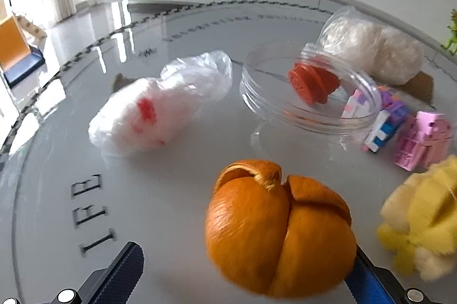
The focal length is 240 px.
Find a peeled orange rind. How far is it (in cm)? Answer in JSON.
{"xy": [277, 231], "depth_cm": 7.5}
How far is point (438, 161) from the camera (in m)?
0.147
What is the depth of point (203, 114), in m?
0.182
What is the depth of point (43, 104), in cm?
18.8
